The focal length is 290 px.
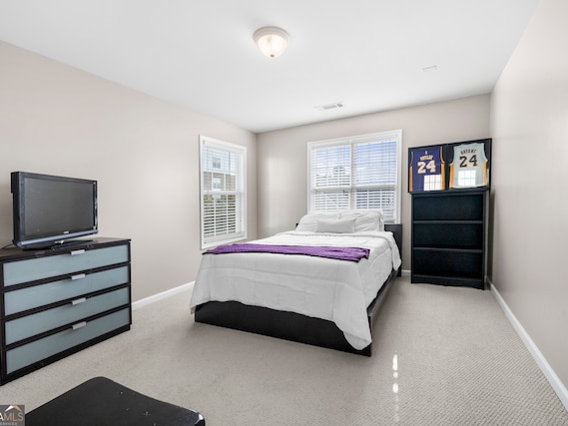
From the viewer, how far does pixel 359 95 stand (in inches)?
147

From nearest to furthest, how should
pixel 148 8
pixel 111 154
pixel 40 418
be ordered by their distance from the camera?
pixel 40 418 → pixel 148 8 → pixel 111 154

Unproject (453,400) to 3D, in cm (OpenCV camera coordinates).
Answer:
(97, 107, 169)

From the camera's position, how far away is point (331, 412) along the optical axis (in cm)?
161

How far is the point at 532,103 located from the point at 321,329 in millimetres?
2337

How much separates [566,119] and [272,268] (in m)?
2.13

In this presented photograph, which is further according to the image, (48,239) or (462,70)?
(462,70)

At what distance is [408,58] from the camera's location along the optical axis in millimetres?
2798

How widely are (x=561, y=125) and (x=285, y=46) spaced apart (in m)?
1.95

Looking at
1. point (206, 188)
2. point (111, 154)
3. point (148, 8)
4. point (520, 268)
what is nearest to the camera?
point (148, 8)

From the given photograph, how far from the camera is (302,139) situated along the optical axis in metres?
5.11

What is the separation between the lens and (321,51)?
8.62 feet

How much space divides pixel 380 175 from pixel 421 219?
92 centimetres

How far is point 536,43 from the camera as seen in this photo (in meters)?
2.15

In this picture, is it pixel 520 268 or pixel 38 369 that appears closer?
pixel 38 369

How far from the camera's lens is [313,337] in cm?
235

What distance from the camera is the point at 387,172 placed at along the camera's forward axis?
4.49 metres

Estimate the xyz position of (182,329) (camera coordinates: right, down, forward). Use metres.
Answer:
(-0.94, 1.08, 2.71)

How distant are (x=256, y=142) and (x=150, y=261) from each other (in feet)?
9.80

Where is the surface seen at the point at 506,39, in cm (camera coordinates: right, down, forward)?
(188, -147, 251)

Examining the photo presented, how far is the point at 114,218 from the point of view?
10.1 feet

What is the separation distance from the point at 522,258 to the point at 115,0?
355 cm
